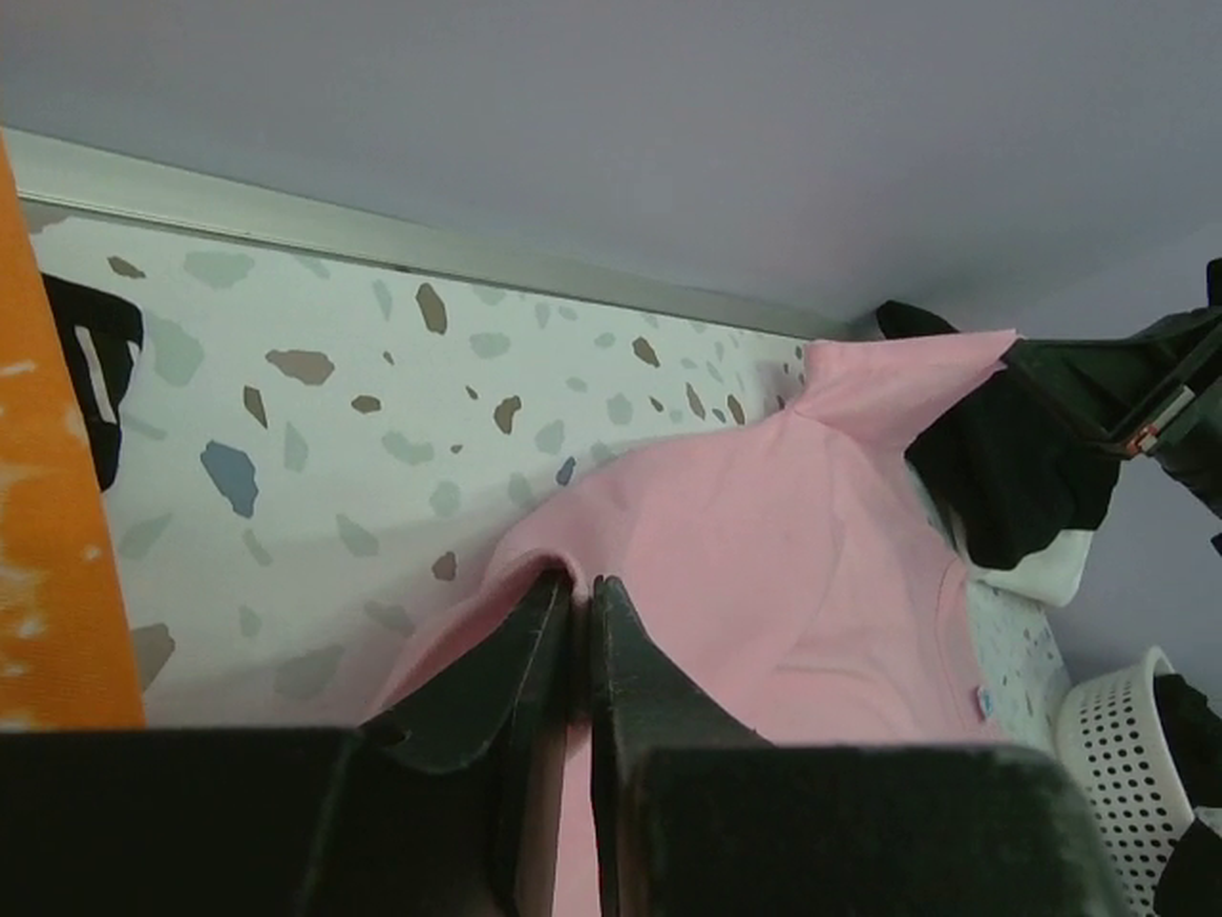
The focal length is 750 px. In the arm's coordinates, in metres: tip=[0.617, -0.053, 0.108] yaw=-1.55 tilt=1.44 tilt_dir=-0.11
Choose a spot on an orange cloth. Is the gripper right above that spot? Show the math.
Orange cloth: at (65, 648)
Where the gripper would land: (350, 676)
Offset right in the picture ≈ -0.070 m
Offset up in the picture ≈ -0.014 m (measured in the arm's xy plane; from this camera angle, the point appears above the landing spot)
Picture right, in the arm's axes = (cos(yaw), sin(yaw)) = (cos(-1.55), sin(-1.55)) = (0.021, -1.000)
Picture up, in the arm's axes = (-sin(yaw), cos(yaw)) = (1.000, 0.021)
Move = offset right * picture right + offset up * picture up = -0.070 * (0.021, -1.000) + (-0.014) * (1.000, 0.021) = (-0.015, 0.070) m
Target = tip + move = (0.617, -0.053) + (-0.015, 0.070) = (0.602, 0.017) m
Distance to move = sqrt((-0.015)^2 + 0.070^2) = 0.072 m
Lined up (within 0.02 m)? 0.072 >= 0.02, so no
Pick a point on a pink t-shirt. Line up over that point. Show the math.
Pink t-shirt: at (774, 549)
Where the gripper would land: (350, 676)
Offset right in the picture ≈ 0.221 m
Offset up in the picture ≈ 0.109 m
Picture right, in the arm's axes = (cos(yaw), sin(yaw)) = (cos(-1.55), sin(-1.55)) = (0.021, -1.000)
Picture up, in the arm's axes = (-sin(yaw), cos(yaw)) = (1.000, 0.021)
Move = offset right * picture right + offset up * picture up = 0.221 * (0.021, -1.000) + 0.109 * (1.000, 0.021) = (0.114, -0.219) m
Target = tip + move = (0.617, -0.053) + (0.114, -0.219) = (0.731, -0.272) m
Distance to move = sqrt(0.114^2 + (-0.219)^2) = 0.247 m
Lined up before the move (within 0.02 m)? 0.247 >= 0.02, so no
